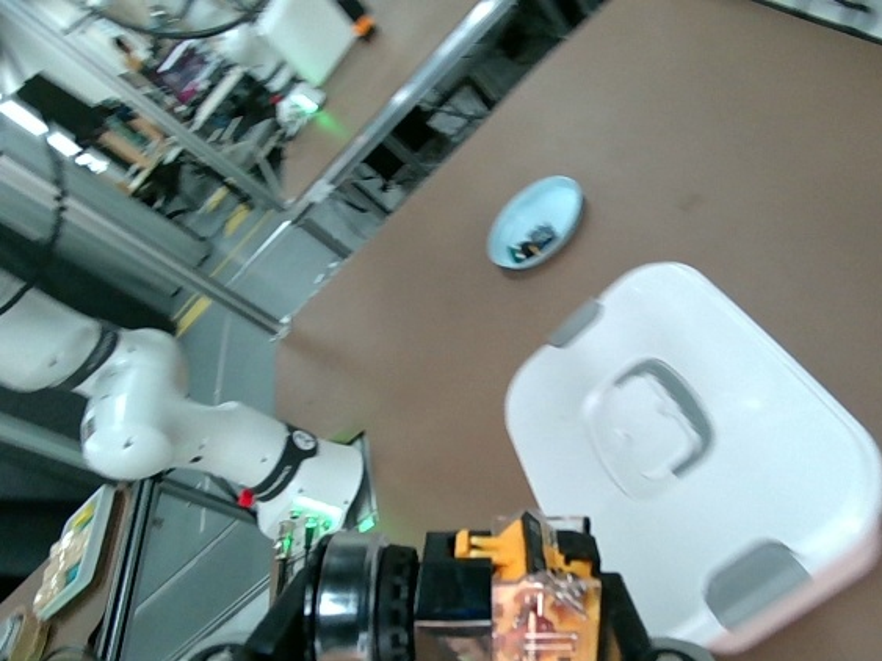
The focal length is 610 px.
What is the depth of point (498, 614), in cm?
13.2
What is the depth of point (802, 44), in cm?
84.2
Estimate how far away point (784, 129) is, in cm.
78.8
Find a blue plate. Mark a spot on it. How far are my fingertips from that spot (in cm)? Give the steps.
Where the fingertips would meet: at (465, 599), depth ≈ 16.4 cm
Blue plate: at (544, 207), depth ≈ 103.5 cm
Forward = object depth − fingertip depth = 103.5 − 16.4 = 87.1 cm
Right of the fingertips ≈ 7.7 cm
Down from the fingertips ≈ -35.1 cm
Straight-line distance = √(forward² + right² + down²) = √(87.1² + 7.7² + (-35.1)²) = 94.2 cm
